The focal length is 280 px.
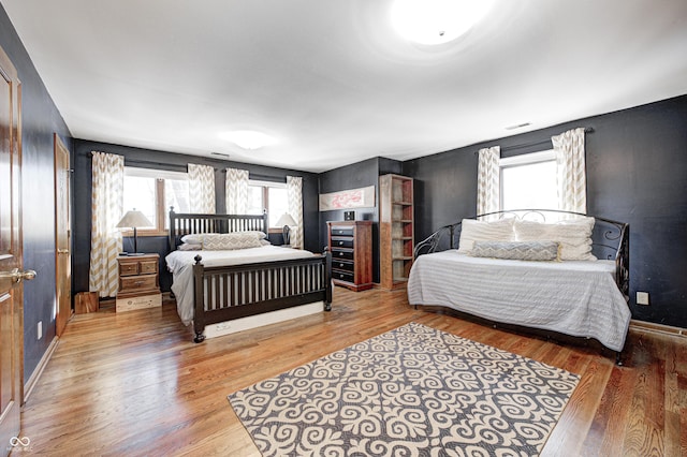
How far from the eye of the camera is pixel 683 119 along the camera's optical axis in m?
2.75

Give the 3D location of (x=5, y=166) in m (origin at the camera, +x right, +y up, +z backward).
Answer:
(-1.54, 0.28, -1.28)

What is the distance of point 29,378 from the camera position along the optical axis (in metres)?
1.91

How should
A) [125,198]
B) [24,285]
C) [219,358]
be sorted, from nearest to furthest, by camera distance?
[24,285]
[219,358]
[125,198]

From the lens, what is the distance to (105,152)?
4.08 meters

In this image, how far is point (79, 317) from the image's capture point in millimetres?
3531

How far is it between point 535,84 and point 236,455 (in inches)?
134

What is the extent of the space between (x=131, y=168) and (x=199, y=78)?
2.91 metres

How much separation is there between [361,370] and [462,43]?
7.98ft

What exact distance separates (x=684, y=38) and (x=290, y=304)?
3967 mm

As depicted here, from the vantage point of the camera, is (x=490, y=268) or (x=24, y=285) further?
(x=490, y=268)

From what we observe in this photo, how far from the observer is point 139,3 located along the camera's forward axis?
1531 mm

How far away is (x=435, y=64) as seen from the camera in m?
2.14

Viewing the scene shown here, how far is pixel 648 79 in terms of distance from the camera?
2414 millimetres

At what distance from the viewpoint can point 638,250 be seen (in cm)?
301

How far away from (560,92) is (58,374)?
15.8 ft

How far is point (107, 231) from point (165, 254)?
0.81 metres

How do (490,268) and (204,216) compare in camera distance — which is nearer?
(490,268)

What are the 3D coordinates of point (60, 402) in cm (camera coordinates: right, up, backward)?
(-179, -111, -178)

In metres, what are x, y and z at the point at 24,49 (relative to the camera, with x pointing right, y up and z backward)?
(-2.15, 1.20, -1.89)

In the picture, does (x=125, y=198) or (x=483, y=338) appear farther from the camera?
(x=125, y=198)

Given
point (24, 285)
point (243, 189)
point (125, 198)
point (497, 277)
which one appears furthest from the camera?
point (243, 189)

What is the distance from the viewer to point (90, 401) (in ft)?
5.88
